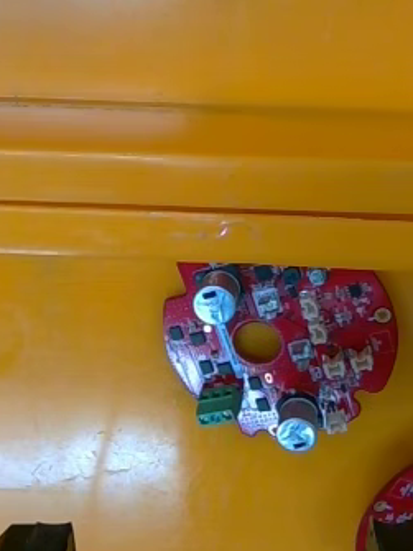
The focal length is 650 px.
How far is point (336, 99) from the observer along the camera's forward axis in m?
0.229

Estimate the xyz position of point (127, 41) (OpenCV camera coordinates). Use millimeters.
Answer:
(-28, -83, 225)

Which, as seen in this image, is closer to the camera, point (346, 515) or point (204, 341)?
point (204, 341)

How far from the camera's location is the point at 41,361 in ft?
0.898

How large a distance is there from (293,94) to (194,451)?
158mm

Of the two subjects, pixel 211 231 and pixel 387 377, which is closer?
pixel 211 231

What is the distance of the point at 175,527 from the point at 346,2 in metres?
0.236

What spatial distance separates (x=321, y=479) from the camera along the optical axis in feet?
0.954

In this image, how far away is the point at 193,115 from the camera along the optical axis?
0.721 feet

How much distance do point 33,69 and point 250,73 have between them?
0.256ft

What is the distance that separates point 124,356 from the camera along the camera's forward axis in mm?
271

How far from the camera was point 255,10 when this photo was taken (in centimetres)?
21.9

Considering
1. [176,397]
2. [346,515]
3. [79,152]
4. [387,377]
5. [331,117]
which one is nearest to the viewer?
[79,152]

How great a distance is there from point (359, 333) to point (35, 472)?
0.516ft

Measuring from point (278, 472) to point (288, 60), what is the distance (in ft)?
0.578

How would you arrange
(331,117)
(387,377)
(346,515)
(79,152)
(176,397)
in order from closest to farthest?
(79,152) → (331,117) → (387,377) → (176,397) → (346,515)

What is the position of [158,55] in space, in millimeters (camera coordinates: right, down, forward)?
(-17, -78, 226)

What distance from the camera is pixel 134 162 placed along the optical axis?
0.177 m

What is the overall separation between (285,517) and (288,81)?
194 mm

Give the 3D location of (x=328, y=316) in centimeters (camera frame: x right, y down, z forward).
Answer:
(4.6, 1.5, 24.7)

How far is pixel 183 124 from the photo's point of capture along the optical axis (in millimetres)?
209

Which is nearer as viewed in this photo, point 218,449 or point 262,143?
point 262,143

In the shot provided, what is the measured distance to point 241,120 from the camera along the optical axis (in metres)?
0.216
